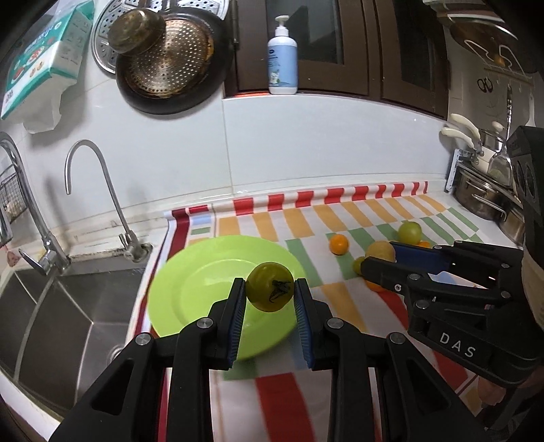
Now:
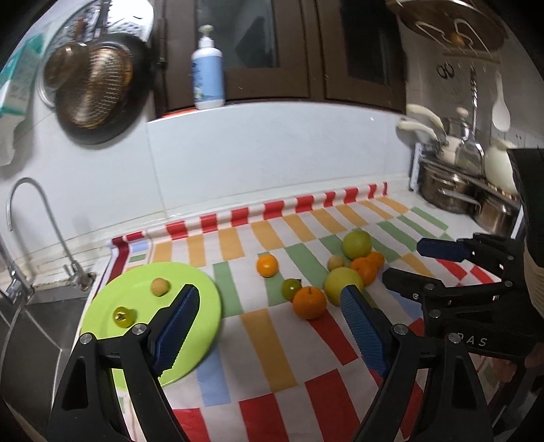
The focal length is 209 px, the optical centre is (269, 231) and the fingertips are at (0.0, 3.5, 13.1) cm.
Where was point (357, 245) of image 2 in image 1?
[412, 234]
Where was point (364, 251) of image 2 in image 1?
[417, 240]
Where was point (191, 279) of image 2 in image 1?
[271, 253]
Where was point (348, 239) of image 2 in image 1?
[403, 228]
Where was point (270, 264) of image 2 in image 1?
[342, 243]
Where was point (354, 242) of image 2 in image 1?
[410, 231]
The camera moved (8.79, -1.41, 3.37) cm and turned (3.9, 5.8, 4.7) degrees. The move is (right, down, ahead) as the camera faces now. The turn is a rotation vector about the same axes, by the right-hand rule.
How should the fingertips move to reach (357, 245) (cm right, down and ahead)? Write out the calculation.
Match in image 1: (412, 234)
Lens distortion: too large to triangulate
Estimated depth ≈ 30.5 cm
Right of the camera ≈ 13.6 cm
Down from the camera ≈ 2.2 cm
Offset = (right, down, depth) − fingertips = (13.6, 2.2, 30.5) − (0.0, 3.5, 13.1) = (13.6, -1.3, 17.4) cm
Would the fingertips close on that exact spot? no
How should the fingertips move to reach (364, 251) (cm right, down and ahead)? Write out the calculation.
Match in image 1: (417, 240)
Lens distortion: too large to triangulate
Estimated depth ≈ 30.3 cm
Right of the camera ≈ 14.9 cm
Down from the camera ≈ 3.2 cm
Offset = (right, down, depth) − fingertips = (14.9, 3.2, 30.3) − (0.0, 3.5, 13.1) = (14.9, -0.3, 17.2) cm
Would the fingertips close on that exact spot? no
